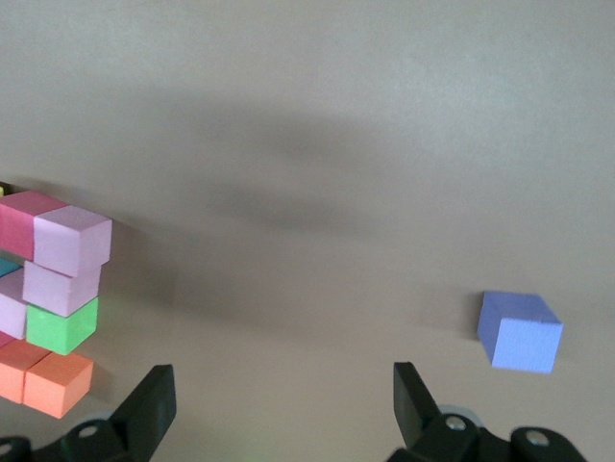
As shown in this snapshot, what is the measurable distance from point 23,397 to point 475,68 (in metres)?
0.722

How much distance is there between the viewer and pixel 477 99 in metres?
0.372

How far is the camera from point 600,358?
432mm

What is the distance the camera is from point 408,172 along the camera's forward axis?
0.405 metres

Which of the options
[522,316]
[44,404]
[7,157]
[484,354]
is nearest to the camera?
[522,316]

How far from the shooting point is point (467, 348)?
45.7cm

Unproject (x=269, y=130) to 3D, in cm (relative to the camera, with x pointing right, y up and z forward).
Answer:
(-4.5, 11.4, 41.6)

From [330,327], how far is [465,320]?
166mm

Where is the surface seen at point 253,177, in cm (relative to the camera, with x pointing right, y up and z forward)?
(-6.6, 6.4, 43.6)

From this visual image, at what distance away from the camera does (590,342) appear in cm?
42.9

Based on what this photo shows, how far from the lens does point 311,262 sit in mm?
457

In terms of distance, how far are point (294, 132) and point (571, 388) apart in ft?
1.486

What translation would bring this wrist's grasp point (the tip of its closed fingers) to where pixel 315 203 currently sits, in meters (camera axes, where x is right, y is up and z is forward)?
(0.018, 0.094, 0.270)

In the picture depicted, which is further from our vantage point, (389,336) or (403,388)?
(389,336)

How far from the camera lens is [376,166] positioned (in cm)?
40.9

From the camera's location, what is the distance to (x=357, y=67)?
15.00 inches

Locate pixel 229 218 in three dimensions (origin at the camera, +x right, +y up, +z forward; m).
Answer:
(-0.099, 0.018, 0.458)

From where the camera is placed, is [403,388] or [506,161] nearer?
[403,388]

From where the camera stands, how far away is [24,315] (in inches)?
19.08

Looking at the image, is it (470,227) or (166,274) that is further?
(166,274)

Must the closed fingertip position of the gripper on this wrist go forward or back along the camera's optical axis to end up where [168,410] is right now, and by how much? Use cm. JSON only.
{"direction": "back", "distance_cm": 2.3}

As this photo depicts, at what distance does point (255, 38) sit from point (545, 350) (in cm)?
44.2

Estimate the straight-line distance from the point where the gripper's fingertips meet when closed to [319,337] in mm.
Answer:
334

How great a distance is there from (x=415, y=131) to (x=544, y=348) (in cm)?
26.0

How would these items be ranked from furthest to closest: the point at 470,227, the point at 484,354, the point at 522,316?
1. the point at 484,354
2. the point at 470,227
3. the point at 522,316

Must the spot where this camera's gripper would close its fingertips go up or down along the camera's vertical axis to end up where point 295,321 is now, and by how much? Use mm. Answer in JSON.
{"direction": "down", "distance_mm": 57}

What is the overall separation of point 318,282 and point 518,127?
0.277 metres
